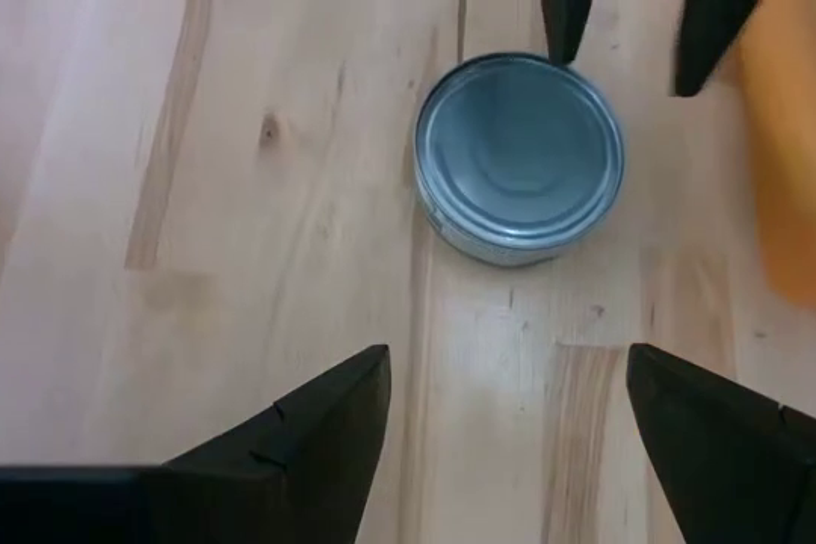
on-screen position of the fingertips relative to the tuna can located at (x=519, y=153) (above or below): below
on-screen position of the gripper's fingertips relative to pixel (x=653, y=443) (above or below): above
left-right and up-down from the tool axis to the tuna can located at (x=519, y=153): 1.0 cm right / 3.5 cm up
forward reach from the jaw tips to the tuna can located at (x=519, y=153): 10.1 cm
